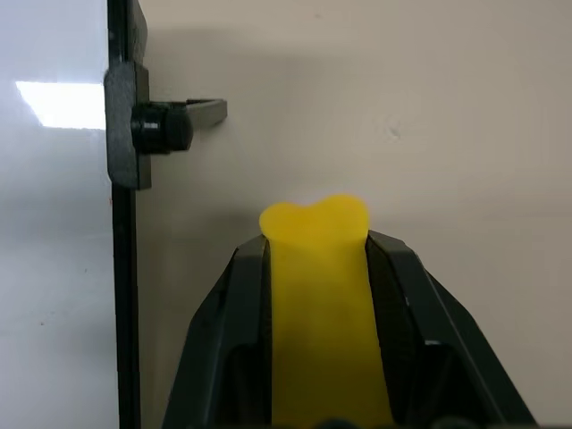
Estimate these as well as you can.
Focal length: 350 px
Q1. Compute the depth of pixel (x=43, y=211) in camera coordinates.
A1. About 0.089 meters

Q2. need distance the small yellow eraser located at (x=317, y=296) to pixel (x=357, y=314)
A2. About 0.011 meters

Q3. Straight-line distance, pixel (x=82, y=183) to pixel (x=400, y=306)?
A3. About 0.081 meters

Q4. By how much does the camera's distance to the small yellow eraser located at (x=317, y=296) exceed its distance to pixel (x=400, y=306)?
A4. About 0.020 meters

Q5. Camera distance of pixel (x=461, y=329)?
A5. About 0.064 meters

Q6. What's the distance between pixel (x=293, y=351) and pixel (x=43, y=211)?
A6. About 0.073 meters

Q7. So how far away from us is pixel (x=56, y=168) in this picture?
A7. About 0.089 meters

